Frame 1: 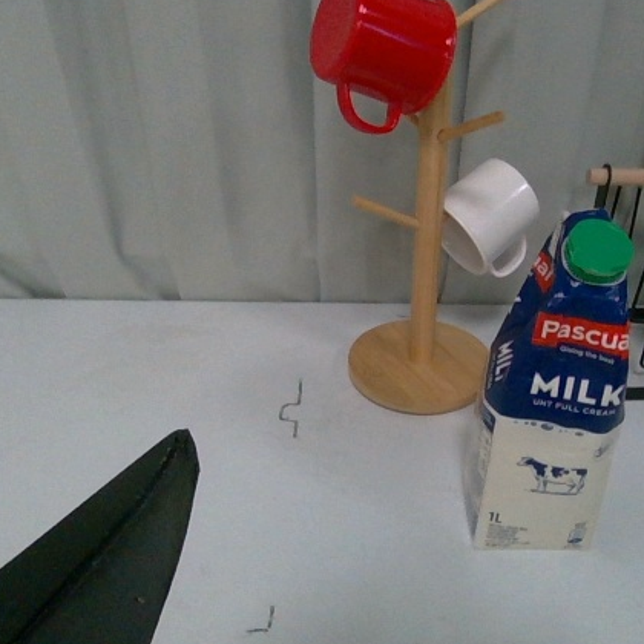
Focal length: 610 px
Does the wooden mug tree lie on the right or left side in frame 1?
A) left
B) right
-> B
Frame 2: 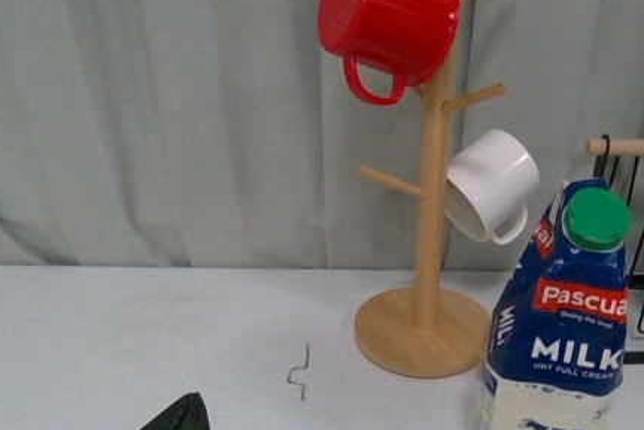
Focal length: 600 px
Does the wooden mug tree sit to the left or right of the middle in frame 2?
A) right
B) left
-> A
